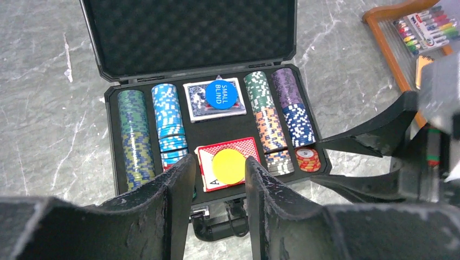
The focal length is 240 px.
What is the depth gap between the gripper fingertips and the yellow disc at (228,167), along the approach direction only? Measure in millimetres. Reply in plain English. The remaining forward travel before the fingers are even with the yellow disc at (228,167) is 89 millimetres.
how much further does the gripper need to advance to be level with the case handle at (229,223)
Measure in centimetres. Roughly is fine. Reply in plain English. The gripper's remaining advance to be level with the case handle at (229,223) is 4 centimetres.
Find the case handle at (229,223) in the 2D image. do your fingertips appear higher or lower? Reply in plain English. In the 2D image, the fingertips appear higher than the case handle at (229,223).
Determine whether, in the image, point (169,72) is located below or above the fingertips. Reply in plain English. In the image, point (169,72) is above the fingertips.
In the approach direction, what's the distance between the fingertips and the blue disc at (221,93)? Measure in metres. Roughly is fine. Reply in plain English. Ignoring sideways offset, the blue disc at (221,93) is ahead of the fingertips along the approach axis by 0.19 metres.
